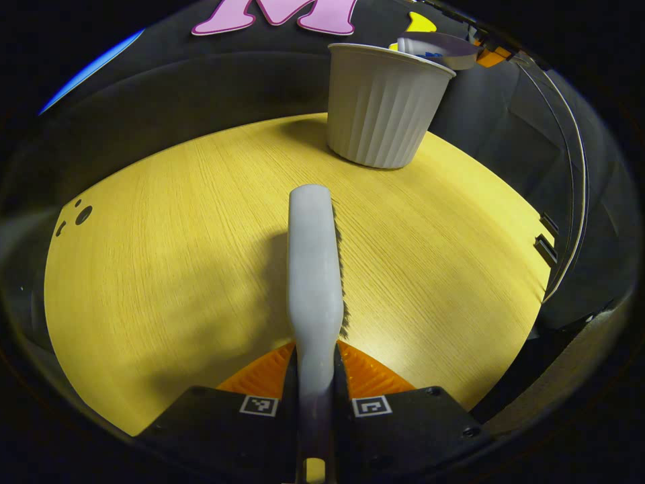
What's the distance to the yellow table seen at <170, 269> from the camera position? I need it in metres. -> The yellow table seen at <170, 269> sits about 0.176 metres away.
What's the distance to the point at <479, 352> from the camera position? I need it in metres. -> The point at <479, 352> sits about 0.160 metres away.
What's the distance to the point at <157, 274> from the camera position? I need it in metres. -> The point at <157, 274> sits about 0.170 metres away.
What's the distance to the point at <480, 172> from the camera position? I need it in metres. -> The point at <480, 172> sits about 0.401 metres away.
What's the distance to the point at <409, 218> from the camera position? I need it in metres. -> The point at <409, 218> sits about 0.259 metres away.
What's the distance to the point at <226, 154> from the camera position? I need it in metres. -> The point at <226, 154> sits about 0.295 metres away.
